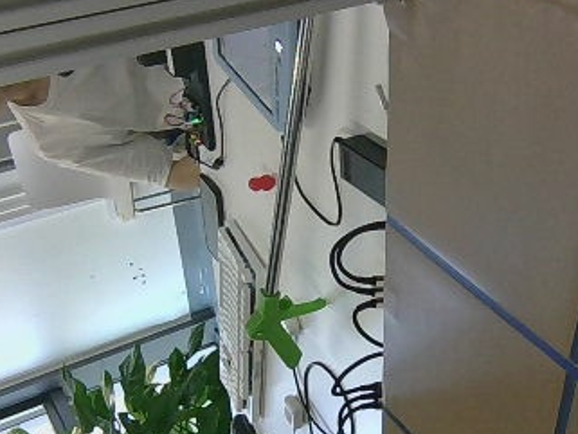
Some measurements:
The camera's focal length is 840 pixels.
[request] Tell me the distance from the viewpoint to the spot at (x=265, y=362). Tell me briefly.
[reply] In camera coordinates, the spot at (x=265, y=362) has a depth of 57.4 inches.
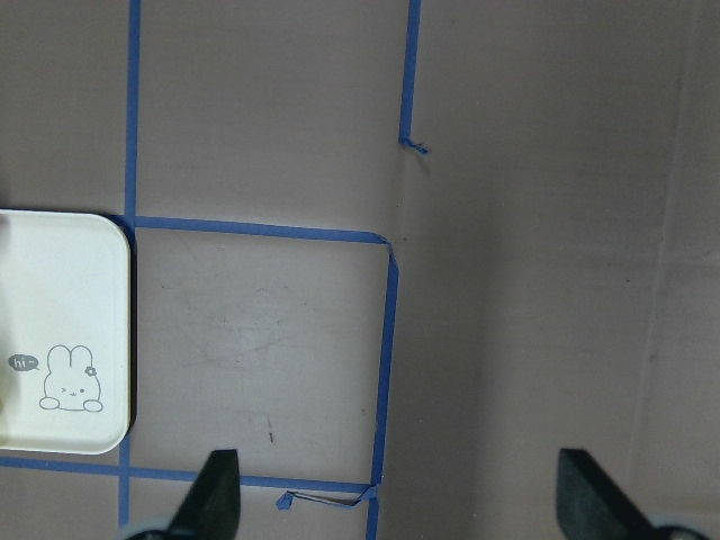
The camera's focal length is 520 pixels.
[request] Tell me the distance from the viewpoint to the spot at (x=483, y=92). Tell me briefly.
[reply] In camera coordinates, the spot at (x=483, y=92) has a depth of 17.9 inches.
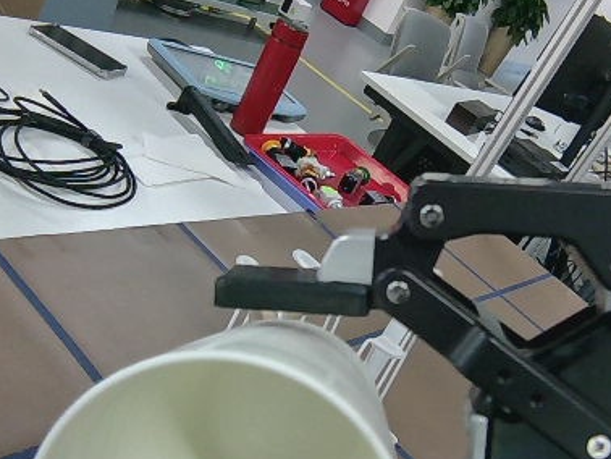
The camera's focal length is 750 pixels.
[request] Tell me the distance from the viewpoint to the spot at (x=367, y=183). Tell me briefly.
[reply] In camera coordinates, the spot at (x=367, y=183) has a depth of 56.5 inches.
